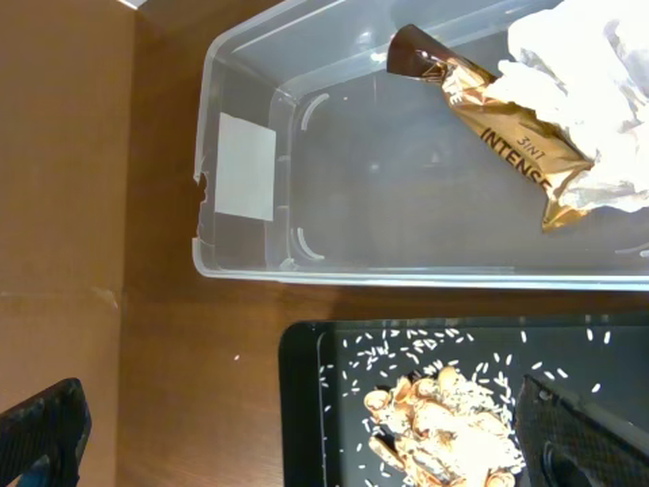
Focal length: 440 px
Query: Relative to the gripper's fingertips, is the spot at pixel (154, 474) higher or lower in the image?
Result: lower
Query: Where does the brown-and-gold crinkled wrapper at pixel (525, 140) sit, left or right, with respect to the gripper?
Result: right
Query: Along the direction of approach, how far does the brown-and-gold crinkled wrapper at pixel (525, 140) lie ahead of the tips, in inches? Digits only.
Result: 7.4
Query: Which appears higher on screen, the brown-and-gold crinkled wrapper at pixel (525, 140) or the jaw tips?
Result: the brown-and-gold crinkled wrapper at pixel (525, 140)
